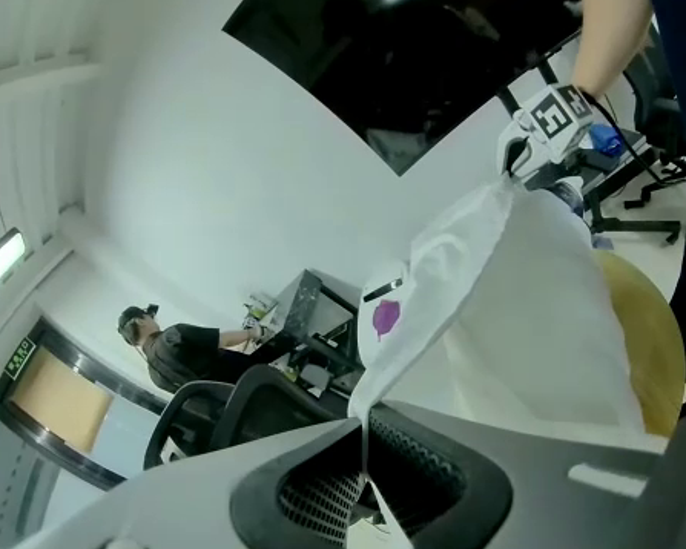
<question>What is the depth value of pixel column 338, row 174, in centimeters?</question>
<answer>113.6</answer>
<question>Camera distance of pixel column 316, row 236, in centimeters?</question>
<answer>138.4</answer>
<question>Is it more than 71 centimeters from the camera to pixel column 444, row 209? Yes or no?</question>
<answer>Yes.</answer>
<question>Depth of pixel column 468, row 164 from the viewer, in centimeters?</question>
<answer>99.5</answer>
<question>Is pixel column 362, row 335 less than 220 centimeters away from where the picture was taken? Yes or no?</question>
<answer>Yes.</answer>
